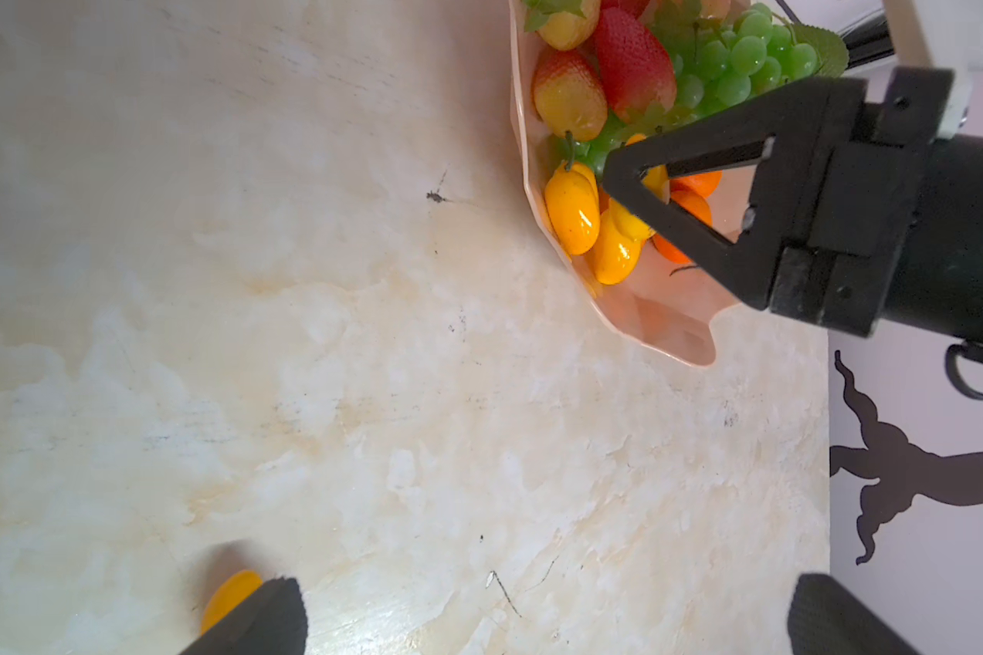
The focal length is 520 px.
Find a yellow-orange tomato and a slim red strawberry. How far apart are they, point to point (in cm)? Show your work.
Yellow-orange tomato: pixel (573, 187), depth ≈ 24.7 cm
Slim red strawberry: pixel (635, 64), depth ≈ 25.8 cm
Offset across the image ≈ 6.8 cm
Depth offset = 25.8 − 24.7 = 1.1 cm
Distance = √(offset across the image² + depth offset²) = √(6.8² + 1.1²) = 6.9 cm
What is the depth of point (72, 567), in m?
0.151
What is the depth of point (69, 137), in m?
0.153
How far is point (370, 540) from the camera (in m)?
0.217
